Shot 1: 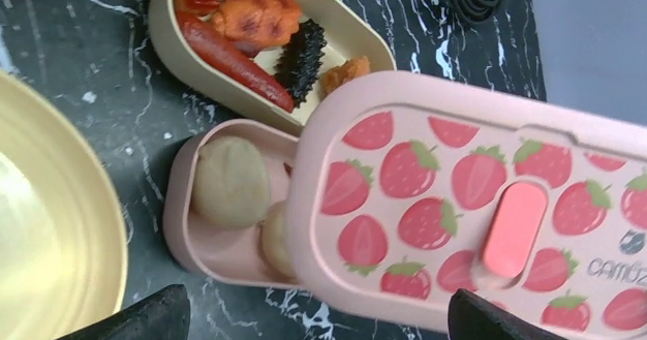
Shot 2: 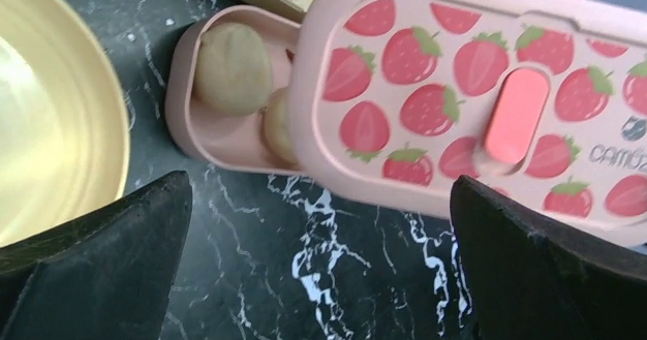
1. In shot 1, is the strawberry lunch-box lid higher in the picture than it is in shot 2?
No.
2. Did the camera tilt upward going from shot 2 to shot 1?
Yes.
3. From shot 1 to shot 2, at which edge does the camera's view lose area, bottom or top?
Top.
